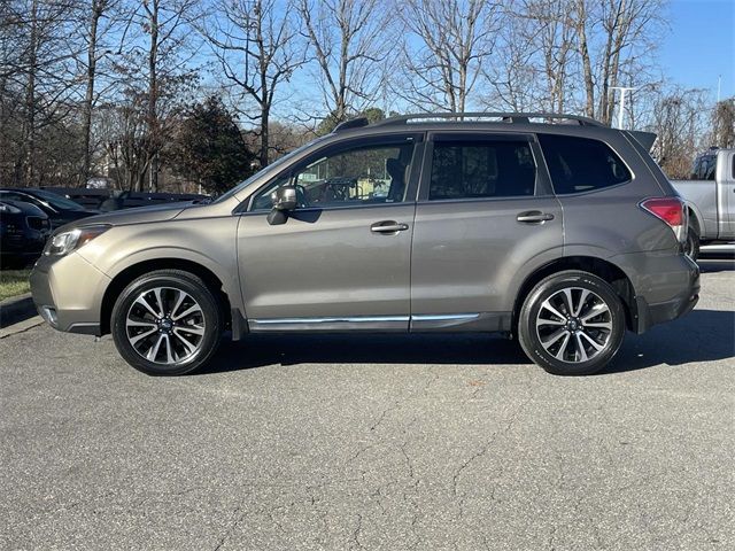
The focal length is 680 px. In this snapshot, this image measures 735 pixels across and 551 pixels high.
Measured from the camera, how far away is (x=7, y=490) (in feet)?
11.3

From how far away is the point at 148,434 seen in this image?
4191mm

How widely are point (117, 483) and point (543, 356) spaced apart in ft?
10.6

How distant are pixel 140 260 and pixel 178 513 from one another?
2485 millimetres

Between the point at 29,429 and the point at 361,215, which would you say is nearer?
the point at 29,429

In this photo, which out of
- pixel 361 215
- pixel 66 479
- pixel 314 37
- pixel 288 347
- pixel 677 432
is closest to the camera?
pixel 66 479

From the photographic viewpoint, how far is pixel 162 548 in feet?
9.64

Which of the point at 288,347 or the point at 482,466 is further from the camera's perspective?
the point at 288,347

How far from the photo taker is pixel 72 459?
12.6 feet

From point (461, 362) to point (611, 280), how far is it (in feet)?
4.59

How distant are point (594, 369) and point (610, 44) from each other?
2341 cm

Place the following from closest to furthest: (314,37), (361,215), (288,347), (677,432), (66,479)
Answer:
(66,479) → (677,432) → (361,215) → (288,347) → (314,37)

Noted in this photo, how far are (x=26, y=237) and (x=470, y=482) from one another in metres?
10.00

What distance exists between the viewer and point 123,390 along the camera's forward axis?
16.5 ft

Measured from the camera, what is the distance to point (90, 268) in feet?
17.1

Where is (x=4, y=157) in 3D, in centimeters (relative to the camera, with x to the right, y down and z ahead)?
(-1033, -334, 1945)

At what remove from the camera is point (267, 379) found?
17.4 ft

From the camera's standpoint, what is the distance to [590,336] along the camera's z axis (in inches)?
210

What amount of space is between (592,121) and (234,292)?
3290mm

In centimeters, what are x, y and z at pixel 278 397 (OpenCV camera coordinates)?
(-63, 87, 488)

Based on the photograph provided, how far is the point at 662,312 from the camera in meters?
5.35

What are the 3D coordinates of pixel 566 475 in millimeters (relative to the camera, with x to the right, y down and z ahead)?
(1059, 1065, 3639)

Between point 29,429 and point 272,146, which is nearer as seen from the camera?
point 29,429
